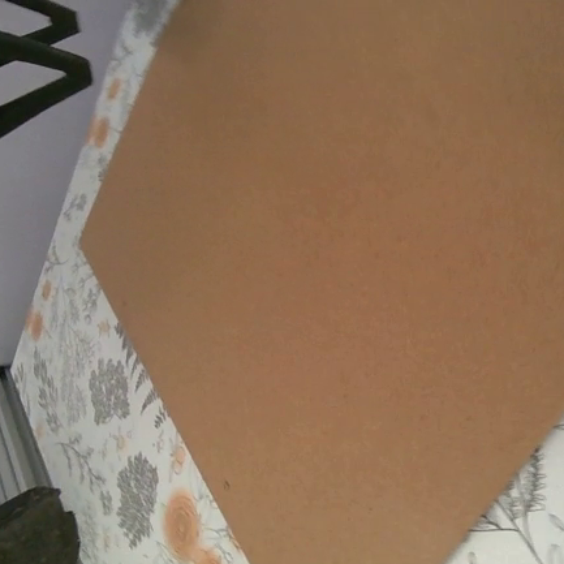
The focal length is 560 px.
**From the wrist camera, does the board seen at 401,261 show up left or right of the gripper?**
I'm going with right.

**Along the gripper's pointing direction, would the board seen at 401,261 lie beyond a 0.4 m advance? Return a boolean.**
False

